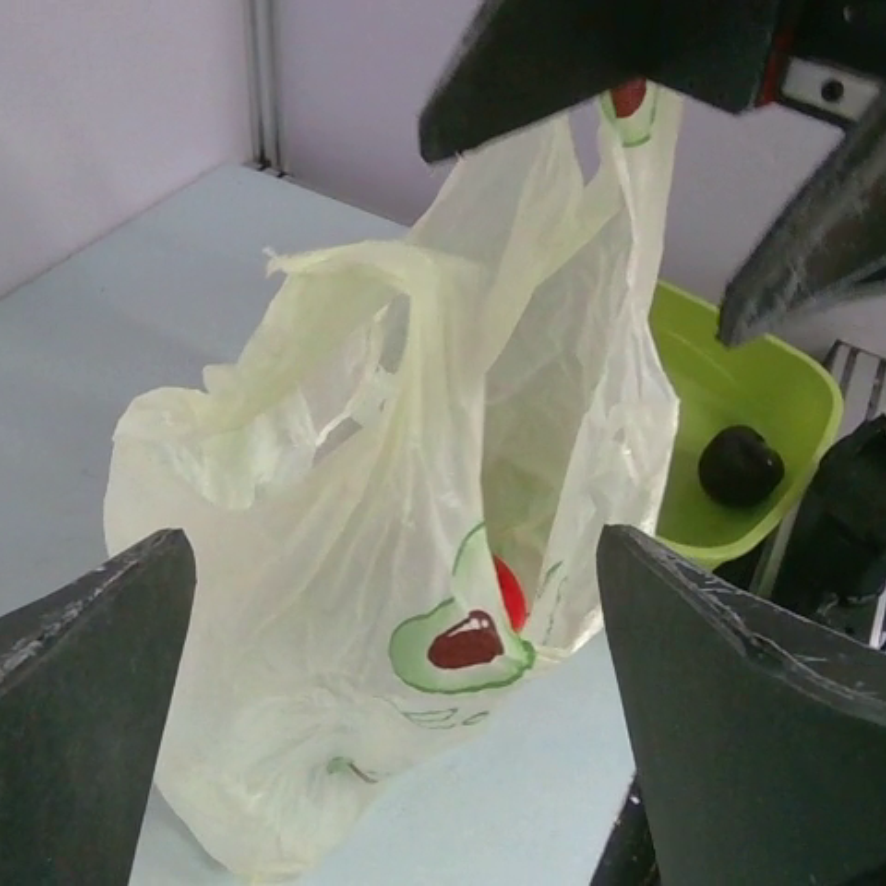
Operator: How wide should I open the fingers to get around the maroon round fruit at pixel column 739, row 462? Answer in a sentence.
Robot: I'd put it at 6.3 centimetres.
Operator: I'd like the distance from the camera to the bag. Tell me briefly.
Robot: Somewhere near 18.6 centimetres.
